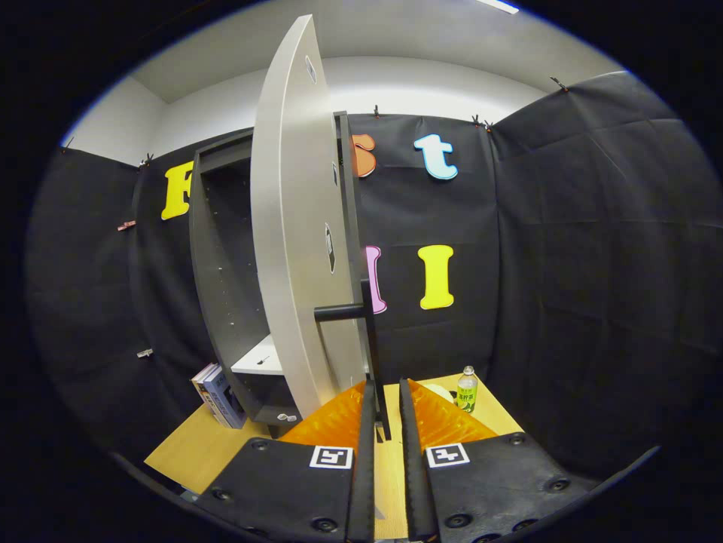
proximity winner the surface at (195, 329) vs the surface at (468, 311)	The surface at (195, 329)
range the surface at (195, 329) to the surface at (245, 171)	0.77 m
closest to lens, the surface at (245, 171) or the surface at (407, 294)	The surface at (245, 171)
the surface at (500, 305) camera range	1.08 m
